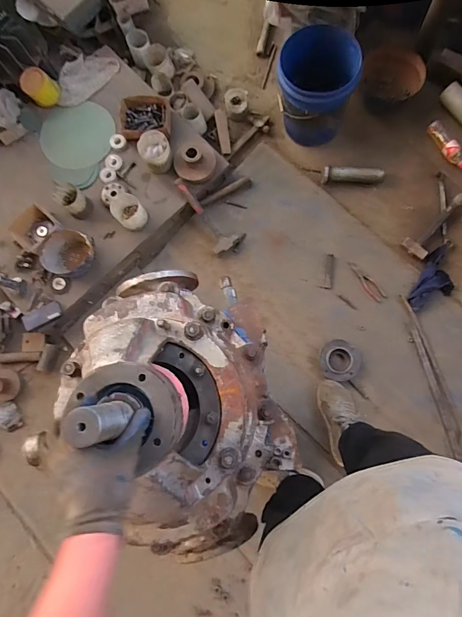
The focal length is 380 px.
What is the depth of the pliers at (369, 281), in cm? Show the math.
Edges: (350, 262), (382, 302)
Actual size across the view ~ 19.4 cm
Size in pixels = sqrt((382 - 350)**2 + (302 - 262)**2) = 51 px
Depth = focal length * actual size / size in pixels = 380 * 19.4 / 51 = 144.5 cm
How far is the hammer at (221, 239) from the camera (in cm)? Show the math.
Edges: (175, 184), (243, 241)
Actual size across the view ~ 34.8 cm
Size in pixels = sqrt((243 - 175)**2 + (241 - 184)**2) = 89 px
Depth = focal length * actual size / size in pixels = 380 * 34.8 / 89 = 148.6 cm
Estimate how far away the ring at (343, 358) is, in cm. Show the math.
Edges: (340, 339), (340, 383)
Actual size across the view ~ 16.1 cm
Size in pixels = 383 - 339 = 44 px
Depth = focal length * actual size / size in pixels = 380 * 16.1 / 44 = 139.0 cm
